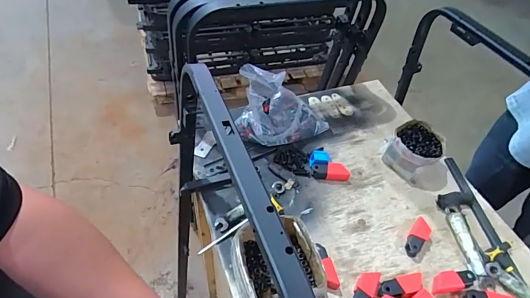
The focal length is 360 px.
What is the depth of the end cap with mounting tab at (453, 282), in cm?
67.4
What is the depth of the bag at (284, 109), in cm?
91.3
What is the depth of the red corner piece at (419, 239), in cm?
73.2
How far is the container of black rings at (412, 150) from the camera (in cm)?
86.8
